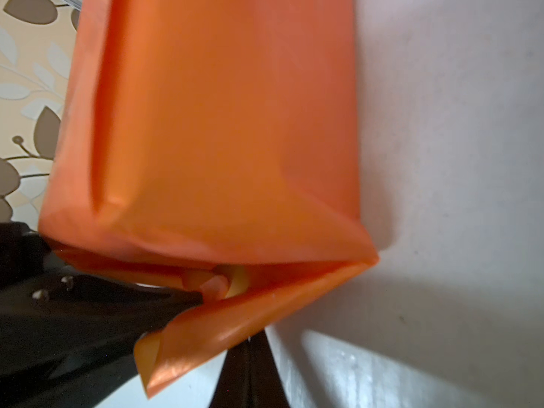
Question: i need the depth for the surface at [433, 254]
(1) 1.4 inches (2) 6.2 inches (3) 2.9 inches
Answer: (3)

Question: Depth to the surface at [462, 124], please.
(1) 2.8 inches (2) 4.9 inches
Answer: (1)

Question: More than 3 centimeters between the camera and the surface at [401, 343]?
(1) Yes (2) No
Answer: (1)

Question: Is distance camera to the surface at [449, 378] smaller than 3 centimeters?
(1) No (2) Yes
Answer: (1)

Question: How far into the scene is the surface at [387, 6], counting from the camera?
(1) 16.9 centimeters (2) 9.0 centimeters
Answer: (2)

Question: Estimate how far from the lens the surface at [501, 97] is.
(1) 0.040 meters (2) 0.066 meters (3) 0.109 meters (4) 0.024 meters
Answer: (2)

